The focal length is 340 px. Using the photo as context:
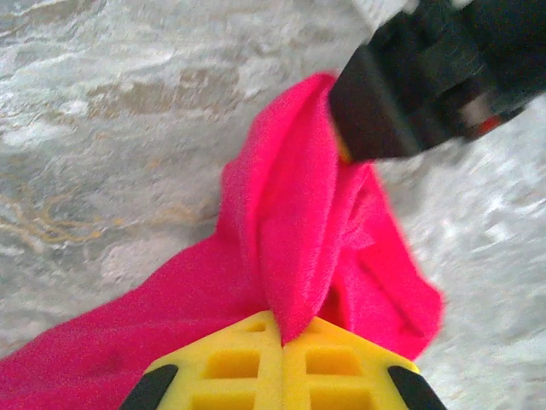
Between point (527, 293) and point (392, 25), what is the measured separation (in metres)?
0.33

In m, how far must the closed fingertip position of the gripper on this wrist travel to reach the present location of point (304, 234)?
0.03

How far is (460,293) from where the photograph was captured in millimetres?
308

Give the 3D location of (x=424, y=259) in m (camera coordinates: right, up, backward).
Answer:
(0.134, -0.049, -0.304)

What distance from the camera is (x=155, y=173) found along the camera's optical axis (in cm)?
24.1

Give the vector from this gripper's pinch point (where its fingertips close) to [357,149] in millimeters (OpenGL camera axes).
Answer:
(41, 65, -83)

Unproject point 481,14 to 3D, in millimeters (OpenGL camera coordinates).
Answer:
(87, 81, -140)

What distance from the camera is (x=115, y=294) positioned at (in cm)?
21.2

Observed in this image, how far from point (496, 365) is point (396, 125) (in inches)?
10.78

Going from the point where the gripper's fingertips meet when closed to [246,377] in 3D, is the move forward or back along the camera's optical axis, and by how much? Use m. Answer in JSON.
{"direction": "back", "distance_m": 0.021}

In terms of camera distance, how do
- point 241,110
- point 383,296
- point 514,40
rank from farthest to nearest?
point 241,110 > point 383,296 > point 514,40

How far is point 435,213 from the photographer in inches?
12.70

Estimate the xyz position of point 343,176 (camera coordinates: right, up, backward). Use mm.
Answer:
(35, 15, -177)

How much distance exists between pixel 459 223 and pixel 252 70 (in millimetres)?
248

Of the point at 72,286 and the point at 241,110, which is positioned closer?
the point at 72,286

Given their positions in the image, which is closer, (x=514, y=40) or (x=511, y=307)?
(x=514, y=40)

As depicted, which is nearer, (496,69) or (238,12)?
(496,69)

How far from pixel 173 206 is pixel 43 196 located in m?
0.08

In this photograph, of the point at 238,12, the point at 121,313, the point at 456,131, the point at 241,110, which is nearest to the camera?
the point at 456,131

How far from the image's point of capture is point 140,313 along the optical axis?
0.636 ft

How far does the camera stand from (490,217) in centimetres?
34.9

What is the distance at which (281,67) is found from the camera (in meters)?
0.30

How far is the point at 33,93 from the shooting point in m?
0.23

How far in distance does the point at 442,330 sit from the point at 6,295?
12.70 inches

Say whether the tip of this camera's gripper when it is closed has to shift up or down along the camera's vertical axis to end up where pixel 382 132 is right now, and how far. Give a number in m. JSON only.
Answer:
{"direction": "up", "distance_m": 0.070}

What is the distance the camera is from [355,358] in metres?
0.07

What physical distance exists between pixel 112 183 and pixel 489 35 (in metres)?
0.23
